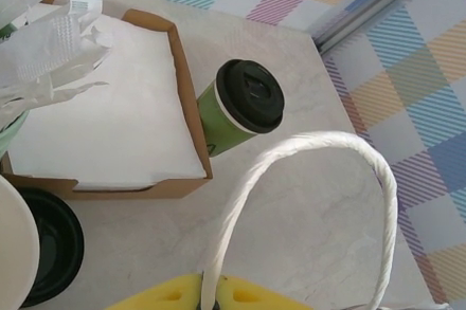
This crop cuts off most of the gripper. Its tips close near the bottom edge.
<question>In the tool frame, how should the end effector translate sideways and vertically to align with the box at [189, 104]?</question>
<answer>left by 19 millimetres, down by 97 millimetres</answer>
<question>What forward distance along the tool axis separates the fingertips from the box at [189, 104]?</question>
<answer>approx. 378 millimetres</answer>
